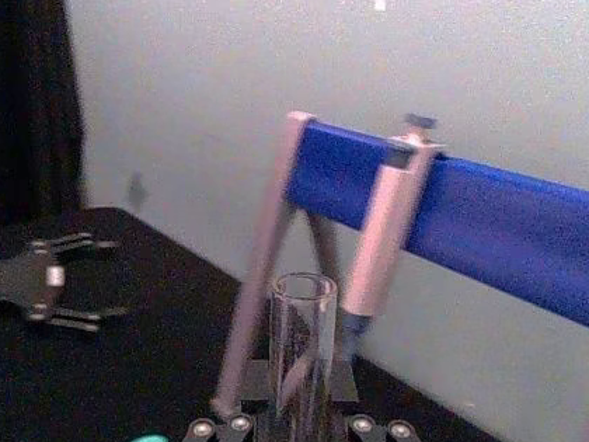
[request] From the viewpoint of this shot, is pixel column 103, row 32 under 700mm away?
Options: Yes | No
[reply] No
[request] What's the distance from my viewpoint to pixel column 167, row 13?
Options: 1452mm | 739mm
[reply] 739mm
[request] Where along the depth axis is pixel column 296, row 344, counting from the camera?
Options: 84mm | 139mm | 51mm
[reply] 139mm
[request] Let me know the depth of pixel column 175, row 316.
Options: 3000mm | 1086mm | 1805mm | 654mm
[reply] 654mm
[request] Need depth of pixel column 278, row 202 from the camera.
Options: 456mm | 97mm | 211mm | 989mm
[reply] 456mm
